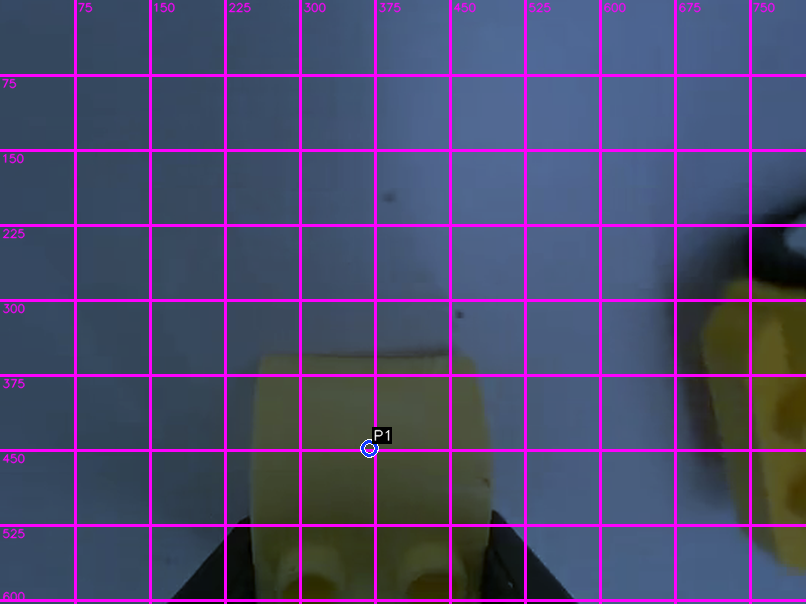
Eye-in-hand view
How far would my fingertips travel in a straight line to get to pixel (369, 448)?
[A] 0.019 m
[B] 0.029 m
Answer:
[B]
